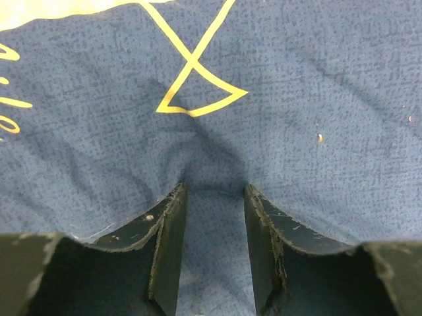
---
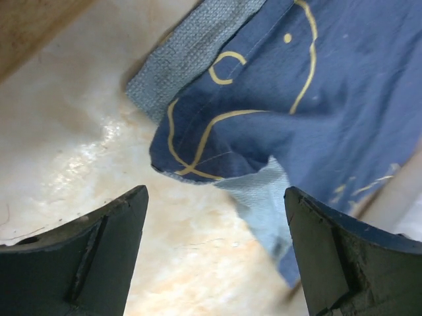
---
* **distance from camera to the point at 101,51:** 14.8 cm
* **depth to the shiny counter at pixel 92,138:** 16.8 cm
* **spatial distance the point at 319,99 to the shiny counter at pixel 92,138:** 22.0 cm
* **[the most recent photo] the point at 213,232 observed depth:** 29.2 cm
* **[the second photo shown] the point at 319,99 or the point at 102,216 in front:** the point at 102,216
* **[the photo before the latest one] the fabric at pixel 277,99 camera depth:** 13.8 cm
